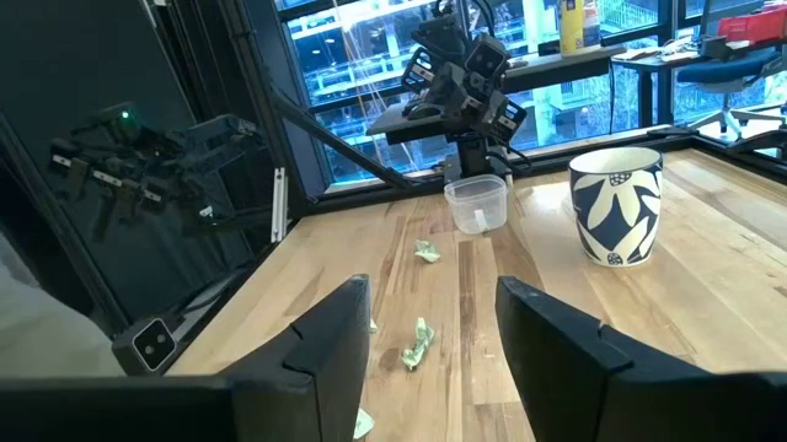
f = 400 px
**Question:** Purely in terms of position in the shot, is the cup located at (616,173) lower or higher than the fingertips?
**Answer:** Higher.

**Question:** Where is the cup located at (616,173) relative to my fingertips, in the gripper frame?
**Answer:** Right: 19.1 cm, down: 3.1 cm, forward: 26.3 cm.

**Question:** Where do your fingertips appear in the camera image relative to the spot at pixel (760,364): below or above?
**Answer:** Above.

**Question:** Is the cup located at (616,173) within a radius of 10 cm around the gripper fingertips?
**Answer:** No.

